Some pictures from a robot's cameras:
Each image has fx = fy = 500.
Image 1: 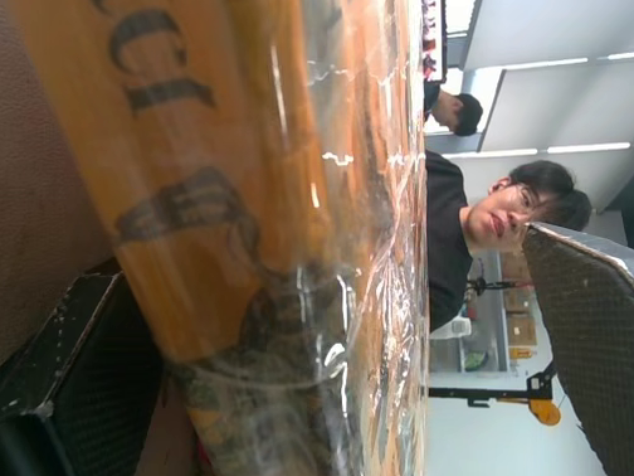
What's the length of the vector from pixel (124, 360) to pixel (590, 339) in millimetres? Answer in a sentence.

The 3D distance between pixel (124, 360) and pixel (590, 339) comes to 70 mm.

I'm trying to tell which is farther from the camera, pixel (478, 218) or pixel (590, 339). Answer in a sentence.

When pixel (478, 218) and pixel (590, 339) are compared by camera distance, the farther is pixel (478, 218).

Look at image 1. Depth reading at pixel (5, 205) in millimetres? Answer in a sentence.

The image puts pixel (5, 205) at a depth of 70 mm.

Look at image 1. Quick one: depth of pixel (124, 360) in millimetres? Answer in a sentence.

Seen from the camera, pixel (124, 360) lies at a depth of 72 mm.

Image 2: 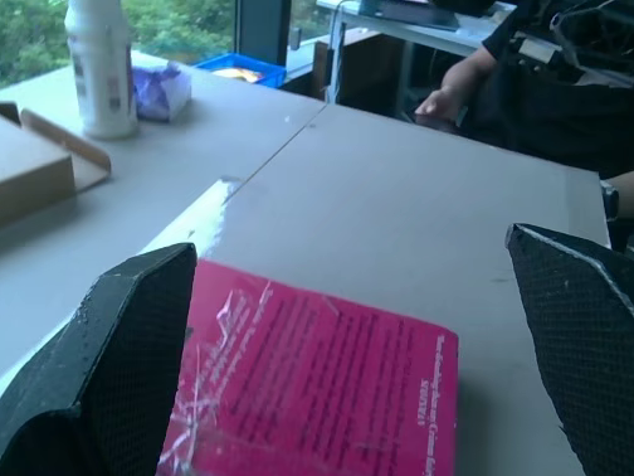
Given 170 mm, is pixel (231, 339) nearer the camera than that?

no

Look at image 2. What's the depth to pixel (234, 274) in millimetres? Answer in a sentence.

Pixel (234, 274) lies at roughly 360 mm from the camera.

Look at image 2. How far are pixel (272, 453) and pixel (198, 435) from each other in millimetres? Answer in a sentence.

The distance separating pixel (272, 453) and pixel (198, 435) is roughly 39 mm.

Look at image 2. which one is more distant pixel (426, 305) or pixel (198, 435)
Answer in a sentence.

Comparing pixel (426, 305) with pixel (198, 435), the object at greater depth is pixel (426, 305).

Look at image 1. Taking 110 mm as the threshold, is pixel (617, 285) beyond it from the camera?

no

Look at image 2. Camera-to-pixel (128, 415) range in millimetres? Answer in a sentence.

Pixel (128, 415) appears at a camera distance of 67 mm.

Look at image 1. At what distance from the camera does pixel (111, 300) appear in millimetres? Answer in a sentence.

Judging by eye, pixel (111, 300) is 70 mm from the camera.

